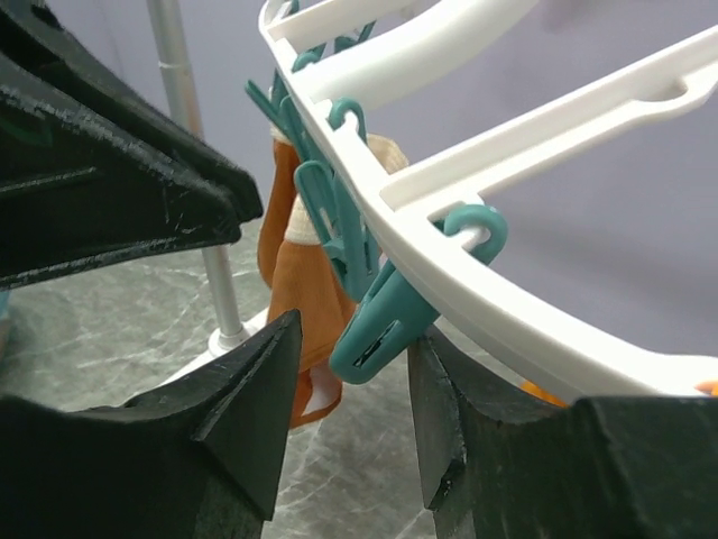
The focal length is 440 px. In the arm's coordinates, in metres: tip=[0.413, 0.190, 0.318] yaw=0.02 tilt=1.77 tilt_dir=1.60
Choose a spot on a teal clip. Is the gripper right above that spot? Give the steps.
Teal clip: pixel (393, 314)
Spot straight below the gripper: (351, 321)
Gap right in the picture: about 0.012 m
Gap up in the picture: about -0.019 m
Picture right, in the arm's axes = (cos(yaw), sin(yaw)) = (cos(0.02), sin(0.02)) = (1.000, 0.020)
Picture up, in the arm's axes = (-sin(yaw), cos(yaw)) = (-0.020, 1.000)
Move = gap right * picture right + gap up * picture up = 0.012 * (1.000, 0.020) + (-0.019) * (-0.020, 1.000) = (0.012, -0.019) m
New position = tip + move = (0.413, 0.190) + (0.012, -0.019) = (0.425, 0.171) m
Distance to move = sqrt(0.012^2 + (-0.019)^2) = 0.022 m
Lined up (within 0.02 m)? 0.022 >= 0.02, so no
